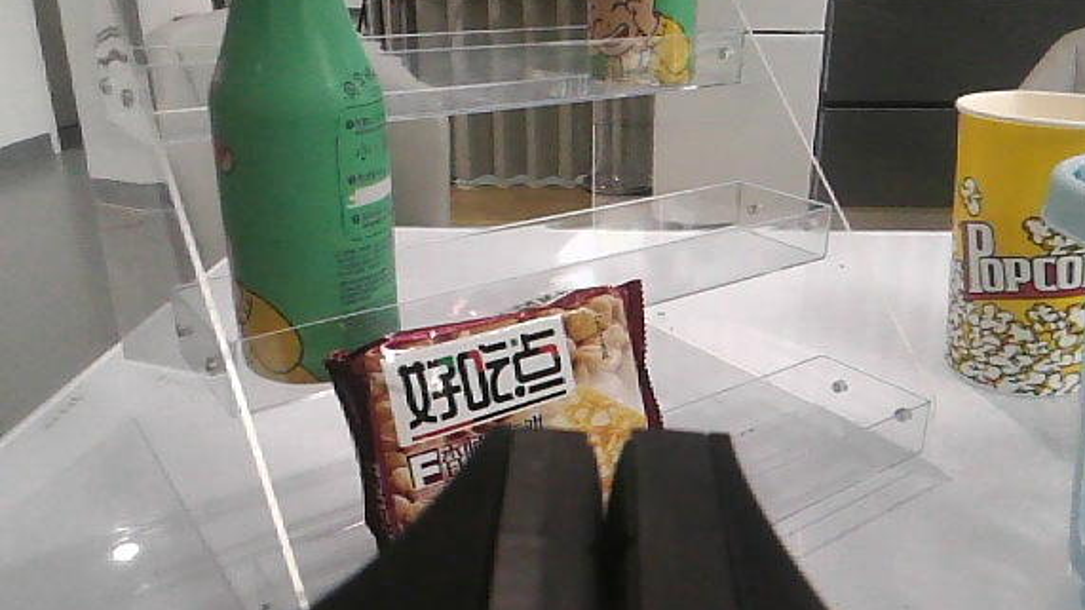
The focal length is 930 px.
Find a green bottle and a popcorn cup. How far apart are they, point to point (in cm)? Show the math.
Green bottle: at (299, 154), depth: about 35.1 cm
Popcorn cup: at (1034, 242), depth: about 55.9 cm
Offset across the image: about 37.1 cm
Depth offset = 55.9 - 35.1 = 20.8 cm
Distance = sqrt(offset across the image^2 + depth offset^2) = sqrt(37.1^2 + 20.8^2) = 42.5 cm
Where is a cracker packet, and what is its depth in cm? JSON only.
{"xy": [510, 405], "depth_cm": 37.5}
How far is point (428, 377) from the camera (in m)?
0.36
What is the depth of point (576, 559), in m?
0.09
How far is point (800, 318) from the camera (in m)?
0.73
